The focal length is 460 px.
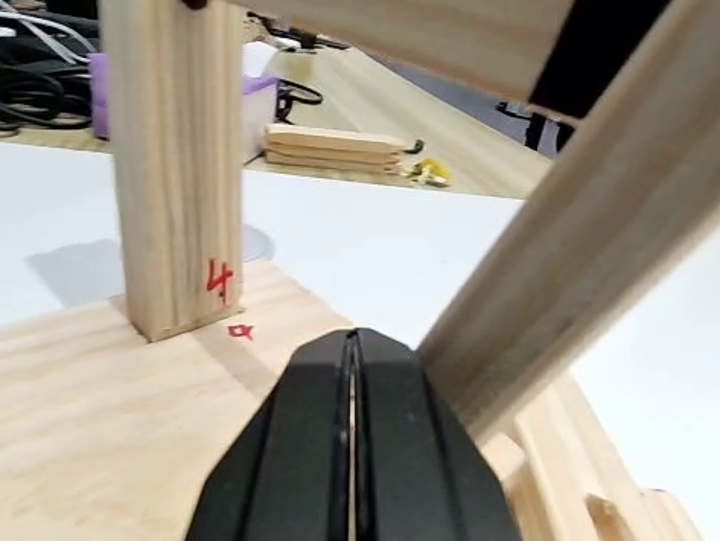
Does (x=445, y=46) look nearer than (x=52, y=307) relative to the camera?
Yes

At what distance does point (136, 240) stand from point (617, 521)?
0.582ft

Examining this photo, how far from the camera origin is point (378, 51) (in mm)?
100

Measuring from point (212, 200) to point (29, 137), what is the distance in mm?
306

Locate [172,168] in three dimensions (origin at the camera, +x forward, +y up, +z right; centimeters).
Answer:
(15.2, 3.3, -6.1)

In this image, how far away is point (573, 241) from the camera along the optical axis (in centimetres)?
7.5

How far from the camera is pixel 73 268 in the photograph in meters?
0.227

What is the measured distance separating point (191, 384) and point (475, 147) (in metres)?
0.621

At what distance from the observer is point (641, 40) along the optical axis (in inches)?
2.51

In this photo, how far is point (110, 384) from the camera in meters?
0.141

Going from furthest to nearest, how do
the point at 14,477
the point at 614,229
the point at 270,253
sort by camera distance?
1. the point at 270,253
2. the point at 14,477
3. the point at 614,229

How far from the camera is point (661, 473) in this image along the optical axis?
0.197 meters

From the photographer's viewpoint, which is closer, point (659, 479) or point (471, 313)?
point (471, 313)

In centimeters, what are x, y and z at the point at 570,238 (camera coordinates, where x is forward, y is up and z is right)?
(7.5, 0.5, 3.4)

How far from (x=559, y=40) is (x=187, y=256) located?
0.135 meters

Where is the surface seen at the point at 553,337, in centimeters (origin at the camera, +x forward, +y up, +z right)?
(7.8, -1.1, 3.3)

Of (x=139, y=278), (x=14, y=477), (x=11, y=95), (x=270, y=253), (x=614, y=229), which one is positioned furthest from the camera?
(x=11, y=95)

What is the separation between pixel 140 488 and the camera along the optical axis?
11.5cm

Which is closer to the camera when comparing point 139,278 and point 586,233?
point 586,233

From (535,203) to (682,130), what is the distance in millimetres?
21

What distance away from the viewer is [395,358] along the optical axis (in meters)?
0.082

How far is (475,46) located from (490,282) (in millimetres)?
42

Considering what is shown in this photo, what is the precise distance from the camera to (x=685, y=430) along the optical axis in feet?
0.744
